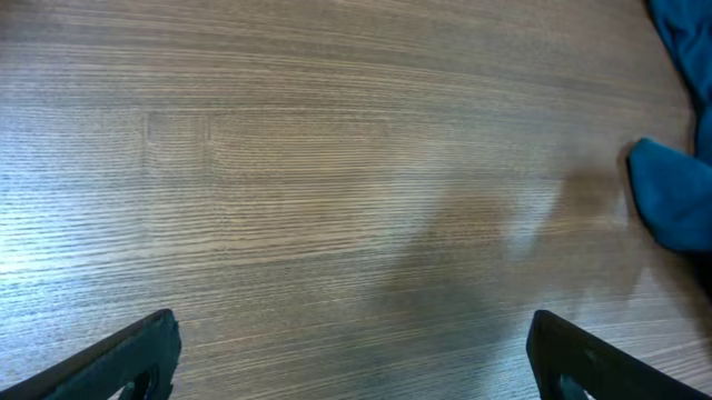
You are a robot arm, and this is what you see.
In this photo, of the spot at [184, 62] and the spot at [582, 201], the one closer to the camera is the spot at [184, 62].
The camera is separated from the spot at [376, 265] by 261 millimeters.
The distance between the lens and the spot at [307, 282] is 242 millimeters.
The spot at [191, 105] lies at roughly 241 millimeters from the camera.
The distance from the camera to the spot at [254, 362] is 220 millimeters.
